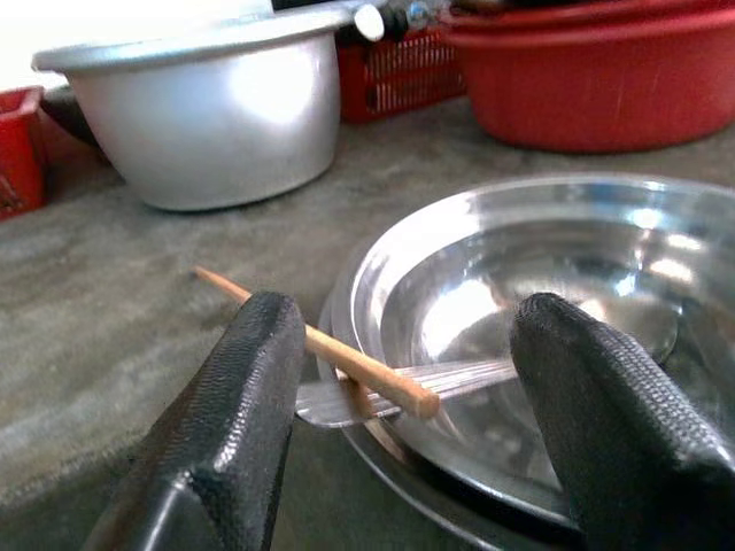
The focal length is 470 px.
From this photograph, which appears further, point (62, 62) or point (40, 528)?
point (62, 62)

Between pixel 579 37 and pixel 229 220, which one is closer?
pixel 579 37

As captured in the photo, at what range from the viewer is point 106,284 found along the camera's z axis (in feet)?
0.94

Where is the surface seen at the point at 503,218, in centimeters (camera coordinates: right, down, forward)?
(5.6, -2.3, 19.3)

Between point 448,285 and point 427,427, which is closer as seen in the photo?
point 427,427

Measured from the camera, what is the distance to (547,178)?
19.6 centimetres

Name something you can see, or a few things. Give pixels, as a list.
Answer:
- chopstick [309,341]
- steel plate [507,334]

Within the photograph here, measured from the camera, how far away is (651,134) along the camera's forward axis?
0.33m

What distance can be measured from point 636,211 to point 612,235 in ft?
0.04

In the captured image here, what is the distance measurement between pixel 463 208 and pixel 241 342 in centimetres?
13.7

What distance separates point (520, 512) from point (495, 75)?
0.33m

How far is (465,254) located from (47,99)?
500 mm

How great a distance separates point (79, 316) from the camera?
257mm

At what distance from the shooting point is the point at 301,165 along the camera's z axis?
1.179ft

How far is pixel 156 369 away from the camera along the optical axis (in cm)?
20.8

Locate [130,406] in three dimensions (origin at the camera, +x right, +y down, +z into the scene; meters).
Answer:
(-0.100, 0.055, 0.190)

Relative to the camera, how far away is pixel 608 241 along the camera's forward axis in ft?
0.60

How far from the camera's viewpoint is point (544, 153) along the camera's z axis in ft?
1.21
